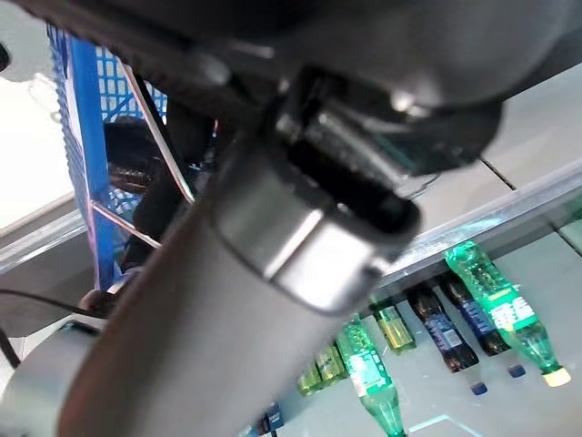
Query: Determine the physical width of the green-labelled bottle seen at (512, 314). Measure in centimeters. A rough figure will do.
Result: About 6cm, judging by the image.
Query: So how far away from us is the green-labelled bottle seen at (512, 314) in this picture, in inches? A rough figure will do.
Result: Its depth is about 15in.
